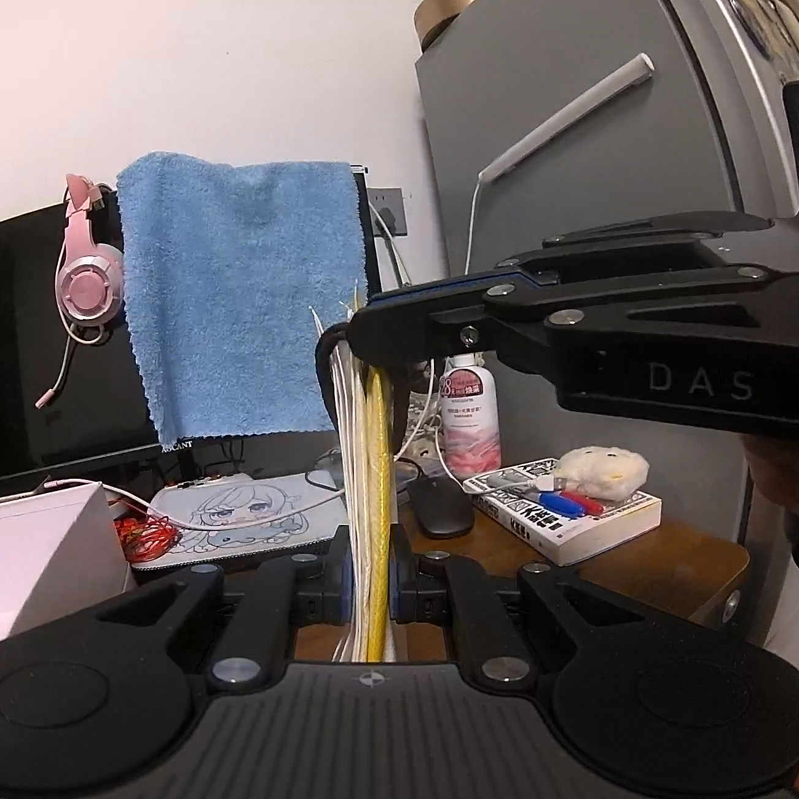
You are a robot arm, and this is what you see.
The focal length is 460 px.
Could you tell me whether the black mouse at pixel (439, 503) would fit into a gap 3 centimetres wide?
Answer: no
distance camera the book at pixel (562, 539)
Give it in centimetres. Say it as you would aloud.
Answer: thirty-four centimetres
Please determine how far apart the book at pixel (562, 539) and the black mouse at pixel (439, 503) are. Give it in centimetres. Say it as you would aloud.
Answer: fourteen centimetres
